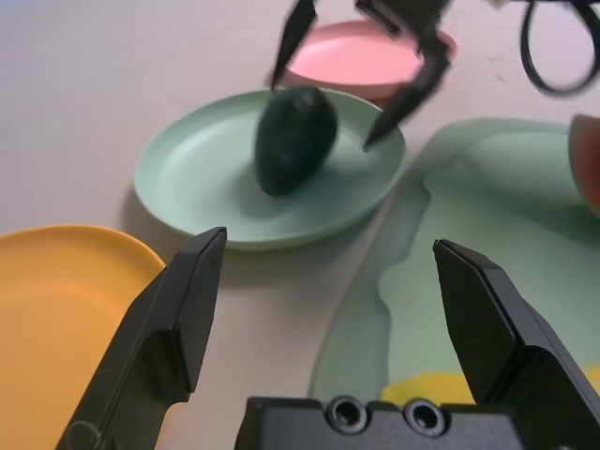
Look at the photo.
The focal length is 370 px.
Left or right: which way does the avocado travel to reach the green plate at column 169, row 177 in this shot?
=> left
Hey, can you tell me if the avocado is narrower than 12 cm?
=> yep
